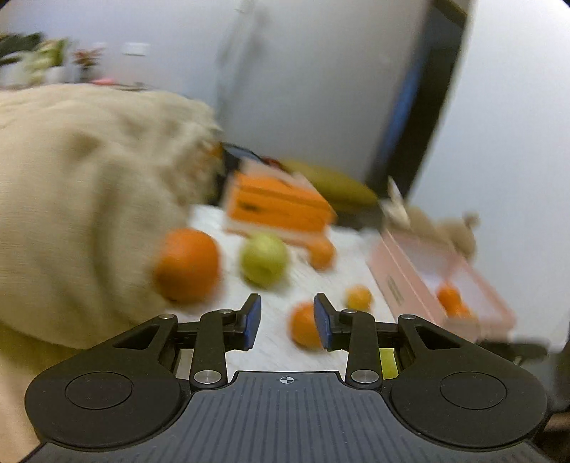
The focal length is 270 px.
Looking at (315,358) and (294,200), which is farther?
(294,200)

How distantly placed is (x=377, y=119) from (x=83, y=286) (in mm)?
2122

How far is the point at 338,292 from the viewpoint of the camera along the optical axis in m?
0.335

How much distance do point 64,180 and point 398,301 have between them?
0.359m

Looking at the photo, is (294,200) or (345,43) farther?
(345,43)

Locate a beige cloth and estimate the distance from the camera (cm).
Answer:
(78, 199), 9.8 cm

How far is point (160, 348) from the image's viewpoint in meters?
0.070

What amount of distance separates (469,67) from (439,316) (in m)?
1.051

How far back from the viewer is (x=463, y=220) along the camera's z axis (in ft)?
1.566

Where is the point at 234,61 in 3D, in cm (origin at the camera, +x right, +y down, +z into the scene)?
(-33.7, -113.4, 145.5)

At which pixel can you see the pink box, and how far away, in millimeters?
(410, 281), 308 millimeters

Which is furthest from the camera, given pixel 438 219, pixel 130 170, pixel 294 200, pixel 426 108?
pixel 426 108

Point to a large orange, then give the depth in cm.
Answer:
(187,265), 22.0 cm

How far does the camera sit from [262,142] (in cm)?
178.1

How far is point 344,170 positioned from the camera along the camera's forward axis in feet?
6.579

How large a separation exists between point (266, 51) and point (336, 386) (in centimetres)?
188.2

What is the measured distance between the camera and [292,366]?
215 mm

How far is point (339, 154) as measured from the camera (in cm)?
193.4

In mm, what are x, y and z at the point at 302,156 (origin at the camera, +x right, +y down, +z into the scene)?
(121, -574, 1890)

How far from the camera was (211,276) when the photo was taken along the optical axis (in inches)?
9.49
